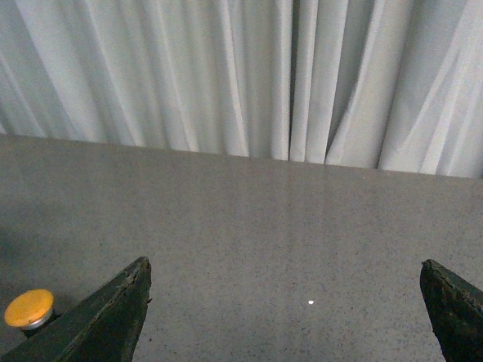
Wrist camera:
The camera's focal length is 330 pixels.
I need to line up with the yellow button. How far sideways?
Left: 21.3 cm
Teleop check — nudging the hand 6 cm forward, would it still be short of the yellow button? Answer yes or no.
Yes
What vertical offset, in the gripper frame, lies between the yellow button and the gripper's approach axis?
Down: 16.2 cm
